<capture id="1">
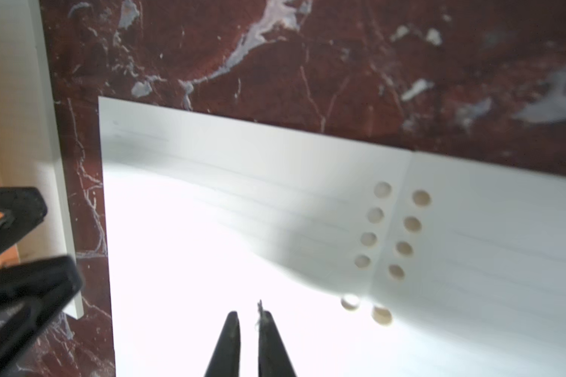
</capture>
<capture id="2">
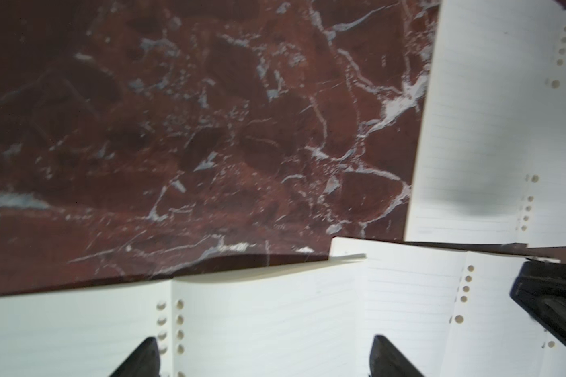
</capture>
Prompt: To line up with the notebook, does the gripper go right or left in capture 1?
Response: Right

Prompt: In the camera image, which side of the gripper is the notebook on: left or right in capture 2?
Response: Right

